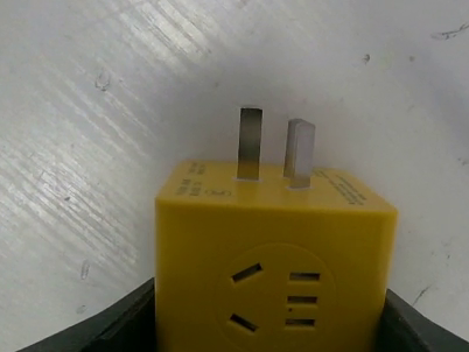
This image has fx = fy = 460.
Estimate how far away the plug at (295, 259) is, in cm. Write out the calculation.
Physical size ≈ 5.7 cm
Edges: (156, 259), (390, 259)
Apparent size = 390 - 156 = 234 px
Distance = focal length × physical size / apparent size = 460 × 5.7 / 234 = 11.2 cm
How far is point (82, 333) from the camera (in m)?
0.096
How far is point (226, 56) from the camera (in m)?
0.149
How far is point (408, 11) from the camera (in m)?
0.154
